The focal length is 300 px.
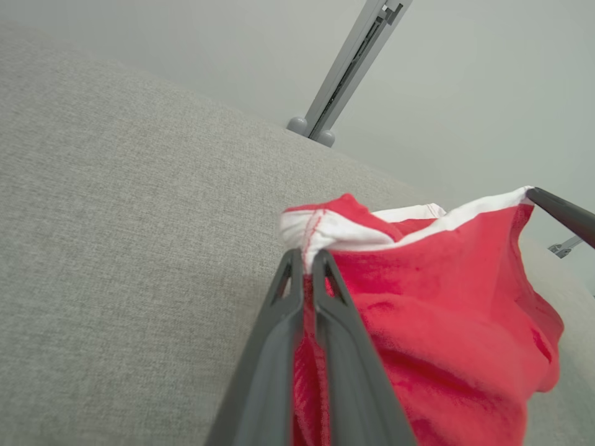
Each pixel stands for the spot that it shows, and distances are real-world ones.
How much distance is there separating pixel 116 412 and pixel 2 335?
53 millimetres

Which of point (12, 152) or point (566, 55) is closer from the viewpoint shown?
point (12, 152)

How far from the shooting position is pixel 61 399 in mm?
113

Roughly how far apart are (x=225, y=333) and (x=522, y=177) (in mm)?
937

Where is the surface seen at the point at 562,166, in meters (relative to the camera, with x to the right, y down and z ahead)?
(0.716, -0.154, 0.768)

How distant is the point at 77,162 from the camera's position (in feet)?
0.605

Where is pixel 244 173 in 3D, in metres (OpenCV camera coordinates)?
(-0.042, -0.040, 0.249)

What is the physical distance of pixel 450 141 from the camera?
2.366 ft

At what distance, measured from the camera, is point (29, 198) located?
15.7 cm

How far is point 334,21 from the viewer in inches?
21.53

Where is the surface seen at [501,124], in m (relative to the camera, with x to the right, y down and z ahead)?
(0.476, -0.231, 0.685)

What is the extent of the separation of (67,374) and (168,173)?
0.429 feet

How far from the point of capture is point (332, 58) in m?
0.594

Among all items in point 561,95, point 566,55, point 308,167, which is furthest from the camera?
point 561,95

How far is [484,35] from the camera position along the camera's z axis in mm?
554

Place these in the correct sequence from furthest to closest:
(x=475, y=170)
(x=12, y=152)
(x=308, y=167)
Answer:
(x=475, y=170) → (x=308, y=167) → (x=12, y=152)

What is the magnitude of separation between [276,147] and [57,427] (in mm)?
256

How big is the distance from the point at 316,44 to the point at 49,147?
1.707 feet

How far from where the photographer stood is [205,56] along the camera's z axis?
0.590 m

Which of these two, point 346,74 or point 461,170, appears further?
point 461,170

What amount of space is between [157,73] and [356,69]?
391 mm

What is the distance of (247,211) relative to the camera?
21.9cm

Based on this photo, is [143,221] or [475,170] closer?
[143,221]
